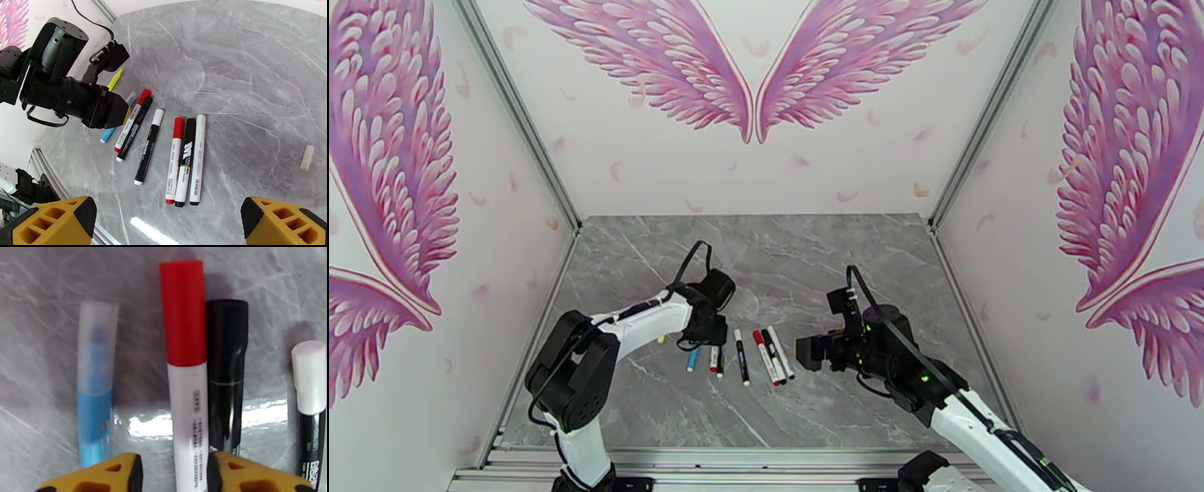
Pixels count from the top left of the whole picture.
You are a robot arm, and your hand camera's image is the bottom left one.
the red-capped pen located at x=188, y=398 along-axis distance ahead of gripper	2 centimetres
